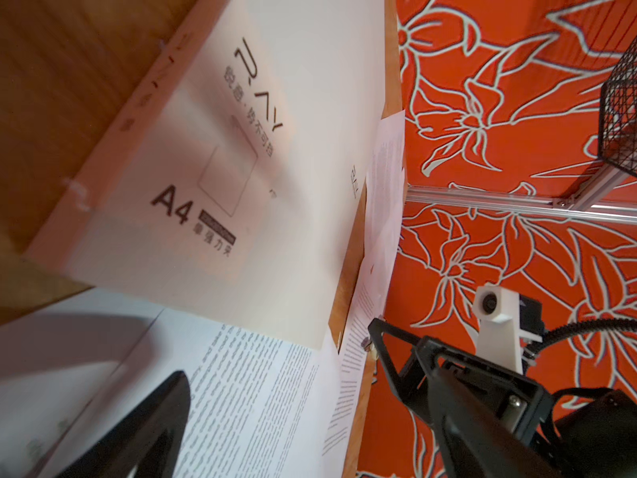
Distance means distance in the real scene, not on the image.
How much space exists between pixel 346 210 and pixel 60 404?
0.785ft

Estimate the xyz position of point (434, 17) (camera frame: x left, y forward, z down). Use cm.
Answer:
(-16.7, 38.9, -30.2)

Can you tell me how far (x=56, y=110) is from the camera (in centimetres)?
6.2

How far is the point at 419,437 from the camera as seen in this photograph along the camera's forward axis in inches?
25.76

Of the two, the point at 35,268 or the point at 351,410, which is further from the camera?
the point at 351,410

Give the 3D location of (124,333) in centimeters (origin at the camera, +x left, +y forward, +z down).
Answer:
(6.5, 8.7, 2.9)

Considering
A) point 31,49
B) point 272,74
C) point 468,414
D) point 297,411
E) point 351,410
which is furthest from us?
point 351,410

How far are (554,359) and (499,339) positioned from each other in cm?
51.7

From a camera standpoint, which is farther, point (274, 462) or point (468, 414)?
point (274, 462)

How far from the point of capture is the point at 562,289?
66.1 centimetres

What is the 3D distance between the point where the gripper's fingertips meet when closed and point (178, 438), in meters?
0.042

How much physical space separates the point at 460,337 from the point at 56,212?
2.607 ft

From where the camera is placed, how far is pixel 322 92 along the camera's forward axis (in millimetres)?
178

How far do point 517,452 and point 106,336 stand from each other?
116 mm

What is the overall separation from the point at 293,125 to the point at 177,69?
0.075 m

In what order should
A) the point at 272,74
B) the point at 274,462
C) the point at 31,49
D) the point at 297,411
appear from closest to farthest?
1. the point at 31,49
2. the point at 272,74
3. the point at 274,462
4. the point at 297,411

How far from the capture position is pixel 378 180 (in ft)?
1.319

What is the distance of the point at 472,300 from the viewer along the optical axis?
71.2cm

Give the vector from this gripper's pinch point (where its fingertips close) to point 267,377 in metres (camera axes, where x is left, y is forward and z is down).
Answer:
(0.029, 0.083, 0.037)

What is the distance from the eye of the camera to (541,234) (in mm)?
709

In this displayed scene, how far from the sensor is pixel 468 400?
82 mm

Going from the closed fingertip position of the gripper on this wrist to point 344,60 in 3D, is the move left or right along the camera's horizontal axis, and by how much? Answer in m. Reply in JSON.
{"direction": "right", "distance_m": 0.025}

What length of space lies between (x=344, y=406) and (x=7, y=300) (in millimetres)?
427

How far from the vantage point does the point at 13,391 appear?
0.063m

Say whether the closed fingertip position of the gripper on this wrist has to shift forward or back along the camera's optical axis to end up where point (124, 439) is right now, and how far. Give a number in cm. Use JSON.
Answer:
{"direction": "back", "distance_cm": 3.2}

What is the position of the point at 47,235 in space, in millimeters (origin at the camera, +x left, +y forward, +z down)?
(67, 63, -1)

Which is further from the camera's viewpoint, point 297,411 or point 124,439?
point 297,411
